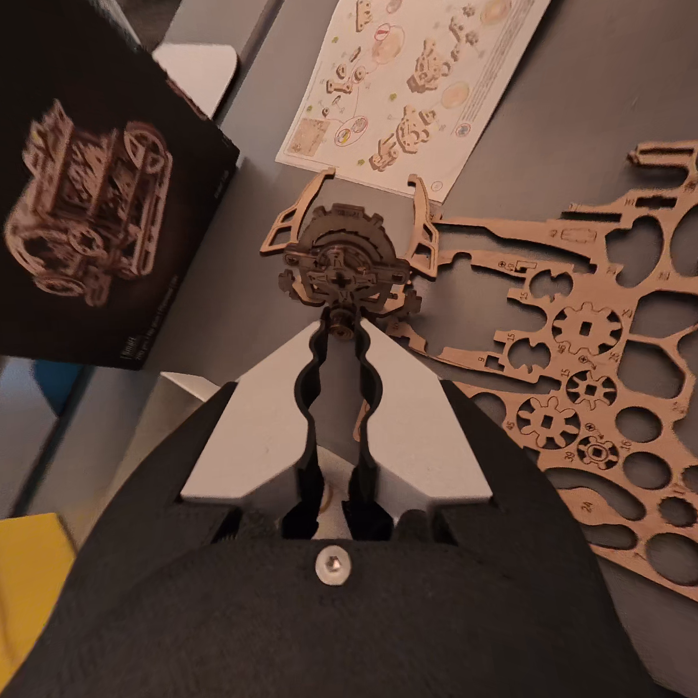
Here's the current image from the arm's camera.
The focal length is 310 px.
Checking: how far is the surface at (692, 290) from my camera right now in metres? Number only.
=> 0.120
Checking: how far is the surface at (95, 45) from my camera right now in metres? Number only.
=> 0.160
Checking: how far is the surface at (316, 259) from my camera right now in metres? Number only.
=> 0.119
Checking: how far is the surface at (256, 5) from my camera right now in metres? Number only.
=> 0.283
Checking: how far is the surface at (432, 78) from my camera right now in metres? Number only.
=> 0.186
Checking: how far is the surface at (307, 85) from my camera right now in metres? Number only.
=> 0.236
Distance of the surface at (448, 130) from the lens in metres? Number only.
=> 0.179
